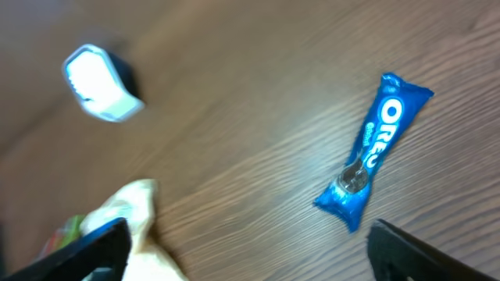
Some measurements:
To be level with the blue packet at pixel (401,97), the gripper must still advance 21.3 cm.
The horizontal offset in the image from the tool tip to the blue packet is 17.6 cm right.
